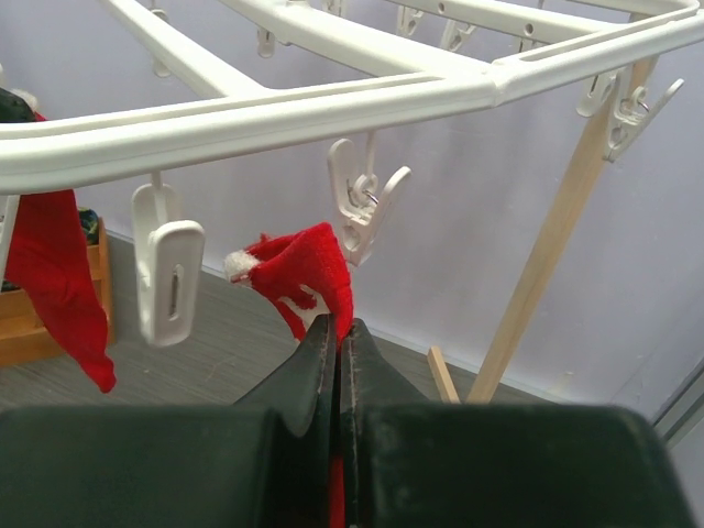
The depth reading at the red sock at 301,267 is 136 mm.
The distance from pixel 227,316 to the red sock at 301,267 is 614 mm.
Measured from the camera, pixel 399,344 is 725 mm away.
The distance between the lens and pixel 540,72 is 189 mm.
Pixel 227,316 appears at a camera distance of 719 mm.
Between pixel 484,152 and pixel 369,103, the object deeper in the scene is pixel 484,152.
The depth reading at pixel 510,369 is 701 mm.
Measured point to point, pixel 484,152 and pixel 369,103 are 436 mm apart.
